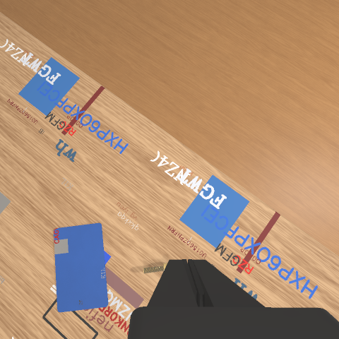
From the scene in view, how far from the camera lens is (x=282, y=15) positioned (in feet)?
4.039

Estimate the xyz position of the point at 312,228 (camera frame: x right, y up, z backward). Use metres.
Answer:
(0.682, -0.285, -1.052)

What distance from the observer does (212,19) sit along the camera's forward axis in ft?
3.960

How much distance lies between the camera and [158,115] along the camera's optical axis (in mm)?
1102

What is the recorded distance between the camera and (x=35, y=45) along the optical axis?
9.87 inches

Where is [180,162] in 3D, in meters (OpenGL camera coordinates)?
(0.013, 0.008, -0.237)

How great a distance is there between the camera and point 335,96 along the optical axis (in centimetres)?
116.6

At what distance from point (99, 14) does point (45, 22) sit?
328mm

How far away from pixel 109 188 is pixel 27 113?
0.139 m

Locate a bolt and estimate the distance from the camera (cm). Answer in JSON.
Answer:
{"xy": [154, 269], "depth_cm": 21.1}

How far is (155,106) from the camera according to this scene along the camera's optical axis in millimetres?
1109

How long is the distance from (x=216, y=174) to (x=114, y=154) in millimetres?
119

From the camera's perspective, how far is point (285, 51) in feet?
3.921

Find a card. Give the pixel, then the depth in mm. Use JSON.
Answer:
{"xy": [80, 268], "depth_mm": 212}

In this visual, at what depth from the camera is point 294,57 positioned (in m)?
1.192

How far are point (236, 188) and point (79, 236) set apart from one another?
18.2 cm
